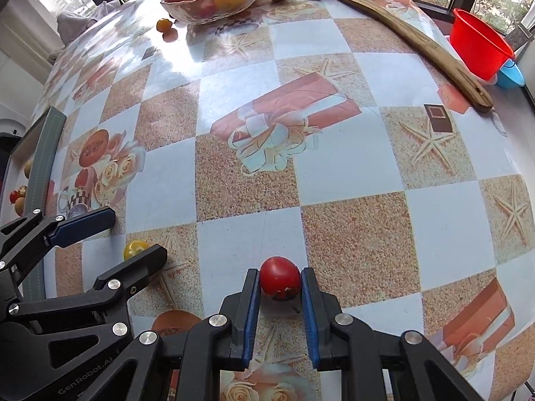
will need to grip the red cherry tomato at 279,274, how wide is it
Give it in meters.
0.020 meters.
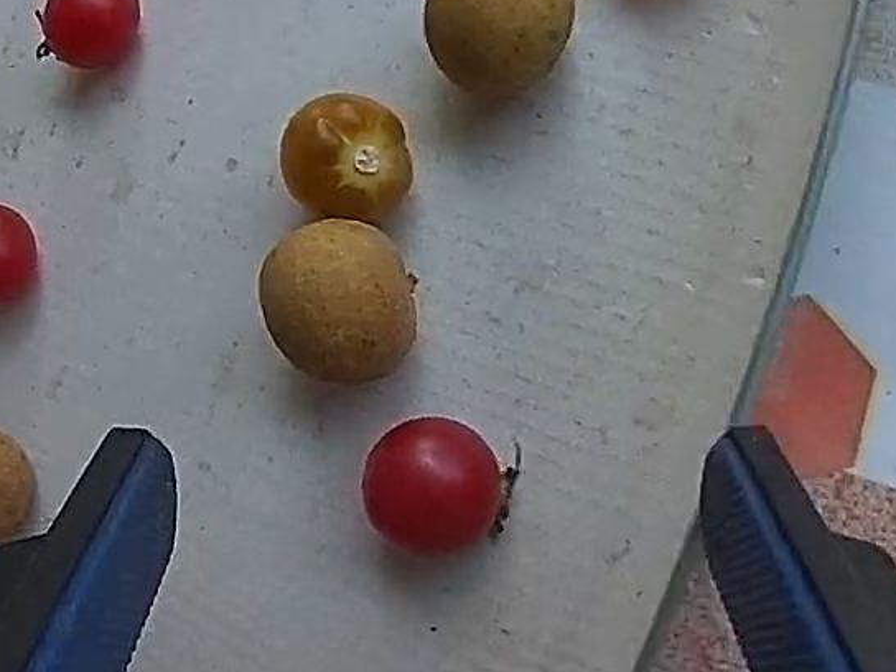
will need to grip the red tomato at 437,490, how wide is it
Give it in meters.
0.023 meters.
